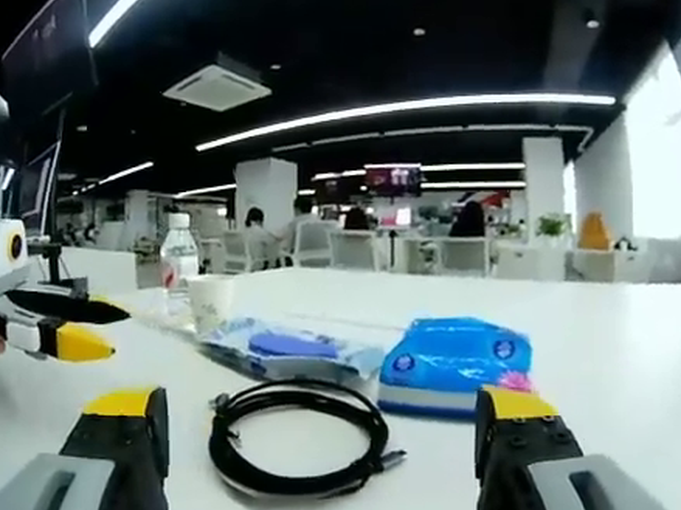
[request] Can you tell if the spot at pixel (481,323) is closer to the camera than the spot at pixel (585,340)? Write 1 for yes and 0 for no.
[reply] 1
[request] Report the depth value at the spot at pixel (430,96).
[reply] approximately 3.97 metres
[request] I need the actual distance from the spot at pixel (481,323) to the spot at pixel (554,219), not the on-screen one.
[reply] approximately 3.60 metres
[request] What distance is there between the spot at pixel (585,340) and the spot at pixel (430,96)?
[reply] approximately 4.33 metres
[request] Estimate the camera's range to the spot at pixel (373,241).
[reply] approximately 2.71 metres
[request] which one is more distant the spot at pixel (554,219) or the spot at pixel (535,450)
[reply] the spot at pixel (554,219)
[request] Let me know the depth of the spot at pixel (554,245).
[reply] approximately 3.01 metres
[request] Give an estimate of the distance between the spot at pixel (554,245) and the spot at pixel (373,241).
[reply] approximately 2.06 metres
